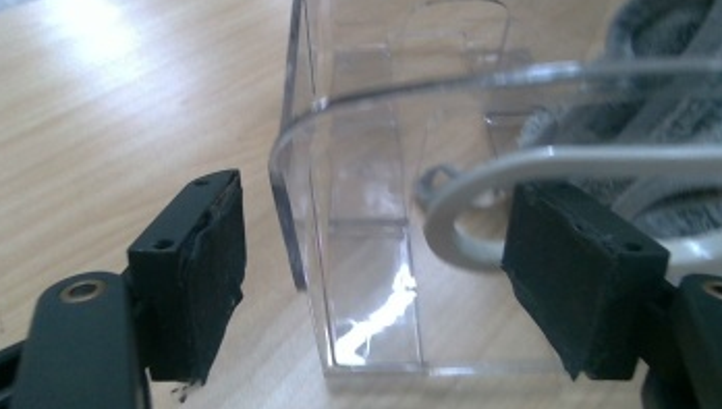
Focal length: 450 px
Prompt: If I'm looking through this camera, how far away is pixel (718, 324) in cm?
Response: 6 cm.

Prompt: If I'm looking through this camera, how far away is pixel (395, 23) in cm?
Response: 34 cm.

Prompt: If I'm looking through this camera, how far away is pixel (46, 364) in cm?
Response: 6 cm.

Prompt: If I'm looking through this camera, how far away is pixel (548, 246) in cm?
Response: 9 cm.

